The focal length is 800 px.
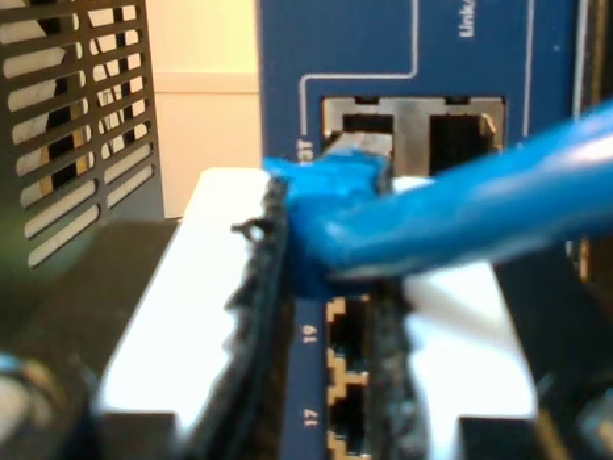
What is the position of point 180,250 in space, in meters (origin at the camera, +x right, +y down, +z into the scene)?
(-0.014, 0.002, 0.089)

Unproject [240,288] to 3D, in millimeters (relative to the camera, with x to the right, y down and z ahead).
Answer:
(-7, 6, 82)

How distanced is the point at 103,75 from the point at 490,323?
1.294ft

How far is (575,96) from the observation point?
10.6cm

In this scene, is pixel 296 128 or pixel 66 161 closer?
pixel 296 128

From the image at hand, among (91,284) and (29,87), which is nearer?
(91,284)

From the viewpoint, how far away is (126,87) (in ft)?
1.556

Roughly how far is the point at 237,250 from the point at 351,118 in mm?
33

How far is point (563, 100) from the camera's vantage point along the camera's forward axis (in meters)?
0.107

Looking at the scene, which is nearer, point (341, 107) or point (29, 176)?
point (341, 107)

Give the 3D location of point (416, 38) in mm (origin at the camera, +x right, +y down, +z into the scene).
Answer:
(15, -26, 108)

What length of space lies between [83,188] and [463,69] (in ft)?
1.116

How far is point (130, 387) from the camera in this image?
0.069m

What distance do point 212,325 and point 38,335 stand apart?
0.051ft

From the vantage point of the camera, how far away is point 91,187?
0.431 metres

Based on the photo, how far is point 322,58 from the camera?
11.1 cm

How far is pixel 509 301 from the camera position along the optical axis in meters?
0.080

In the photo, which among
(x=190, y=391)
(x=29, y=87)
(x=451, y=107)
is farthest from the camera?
(x=29, y=87)

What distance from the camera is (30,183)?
14.42 inches

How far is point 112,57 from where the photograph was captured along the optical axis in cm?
45.0

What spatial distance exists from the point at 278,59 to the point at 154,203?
0.428m

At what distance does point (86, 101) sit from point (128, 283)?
35.6 centimetres

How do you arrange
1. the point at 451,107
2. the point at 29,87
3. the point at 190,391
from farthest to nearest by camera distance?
the point at 29,87, the point at 451,107, the point at 190,391
